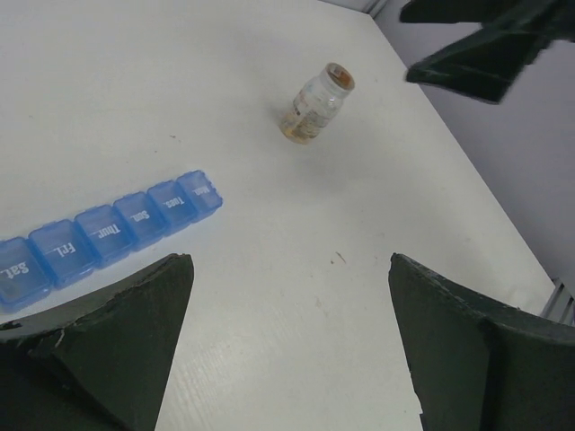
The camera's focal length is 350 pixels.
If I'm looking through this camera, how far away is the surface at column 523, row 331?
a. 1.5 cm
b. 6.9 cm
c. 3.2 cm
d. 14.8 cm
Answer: b.
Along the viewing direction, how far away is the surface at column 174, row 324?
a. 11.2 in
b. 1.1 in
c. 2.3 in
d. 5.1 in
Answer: d.
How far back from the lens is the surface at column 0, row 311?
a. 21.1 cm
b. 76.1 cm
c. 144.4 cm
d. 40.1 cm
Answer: a.
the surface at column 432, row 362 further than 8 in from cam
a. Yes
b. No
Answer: b.
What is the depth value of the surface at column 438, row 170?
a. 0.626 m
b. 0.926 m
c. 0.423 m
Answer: a.
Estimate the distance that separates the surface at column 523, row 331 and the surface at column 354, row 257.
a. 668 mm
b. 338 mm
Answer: b.
